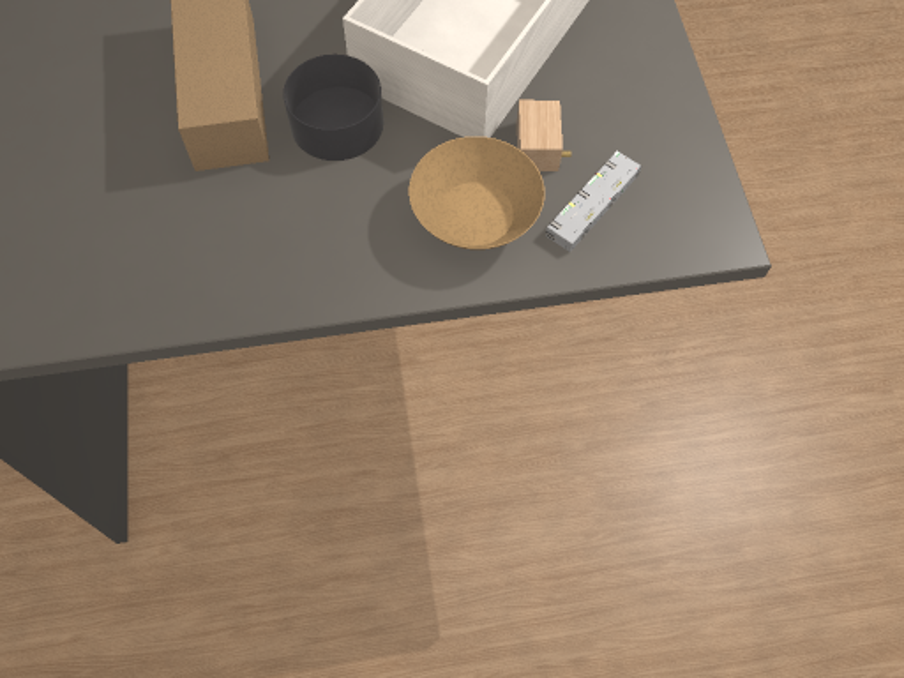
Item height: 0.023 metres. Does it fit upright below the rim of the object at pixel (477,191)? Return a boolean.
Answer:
true
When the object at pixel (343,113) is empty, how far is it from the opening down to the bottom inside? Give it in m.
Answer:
0.057 metres
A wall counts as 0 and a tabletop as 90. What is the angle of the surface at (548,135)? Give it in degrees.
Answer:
90°
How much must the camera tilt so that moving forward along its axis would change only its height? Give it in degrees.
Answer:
26°
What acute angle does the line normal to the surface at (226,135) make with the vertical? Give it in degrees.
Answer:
90°
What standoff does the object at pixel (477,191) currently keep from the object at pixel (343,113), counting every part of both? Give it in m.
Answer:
0.086 metres
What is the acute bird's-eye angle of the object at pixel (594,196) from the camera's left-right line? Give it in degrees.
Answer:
51°
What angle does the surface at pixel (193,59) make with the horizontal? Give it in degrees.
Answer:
0°
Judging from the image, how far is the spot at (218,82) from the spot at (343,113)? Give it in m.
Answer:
0.165 metres
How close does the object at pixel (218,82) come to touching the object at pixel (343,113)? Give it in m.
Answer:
0.032 metres
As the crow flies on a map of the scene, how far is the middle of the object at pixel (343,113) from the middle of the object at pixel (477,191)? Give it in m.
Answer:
0.227 metres
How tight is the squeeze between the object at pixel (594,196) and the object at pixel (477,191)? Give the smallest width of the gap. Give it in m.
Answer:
0.024 metres
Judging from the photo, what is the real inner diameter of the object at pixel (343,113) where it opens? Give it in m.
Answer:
0.118 metres
